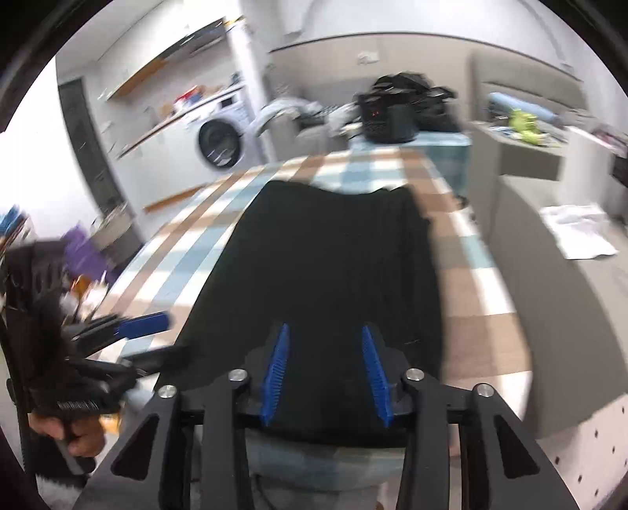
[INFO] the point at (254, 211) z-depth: 42 centimeters
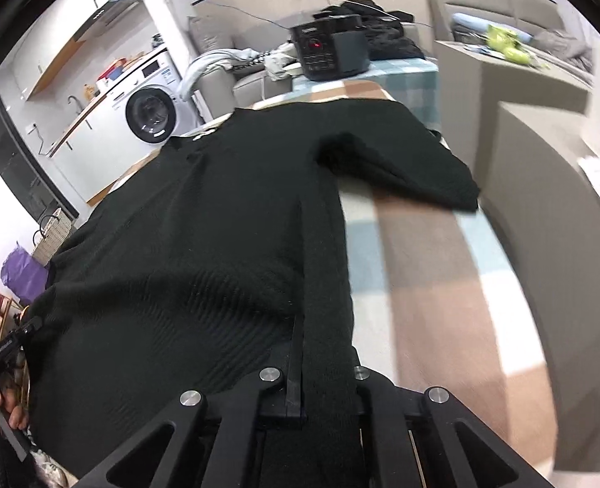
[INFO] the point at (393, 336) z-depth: 16 centimeters
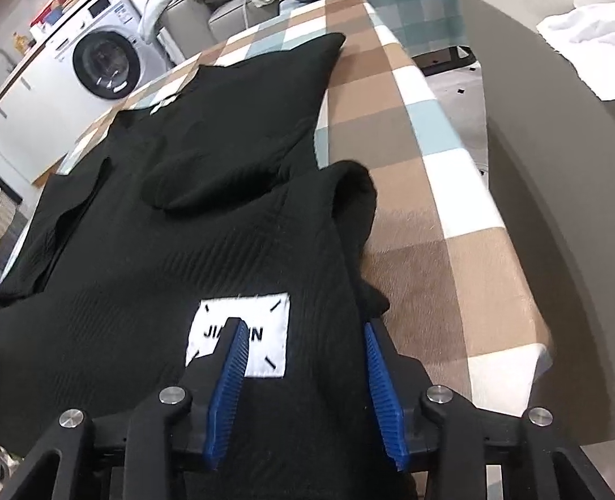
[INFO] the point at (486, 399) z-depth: 13 centimeters
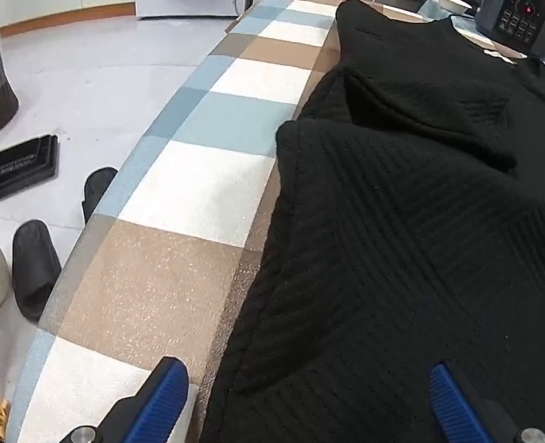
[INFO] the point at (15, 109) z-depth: 131 centimeters
